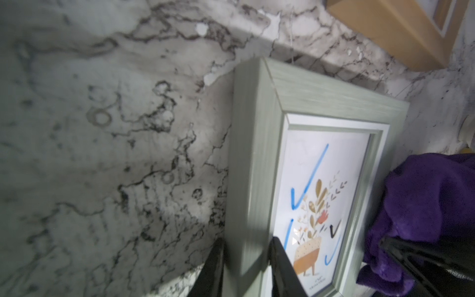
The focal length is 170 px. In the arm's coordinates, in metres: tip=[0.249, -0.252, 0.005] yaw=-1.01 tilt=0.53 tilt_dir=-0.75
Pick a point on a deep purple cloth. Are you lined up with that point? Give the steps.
Deep purple cloth: pixel (428, 209)
Spot straight below the gripper: (238, 240)
Error right in the image ≈ 0.137 m
Error up in the image ≈ -0.003 m
Image right, in the arm's axes = (cos(yaw), sin(yaw)) = (cos(-1.01), sin(-1.01)) = (0.532, -0.847)
Image up, in the arm's axes = (-sin(yaw), cos(yaw)) = (0.847, 0.532)
Move = error right × image right + error up × image up = 0.137 × (0.532, -0.847) + (-0.003) × (0.847, 0.532) = (0.070, -0.118) m
New position = tip + move = (0.249, -0.252) + (0.070, -0.118) = (0.319, -0.370) m
Length of the move = √(0.070² + (-0.118)²) = 0.137 m
Lined up (within 0.02 m)? 0.137 ≥ 0.02, so no
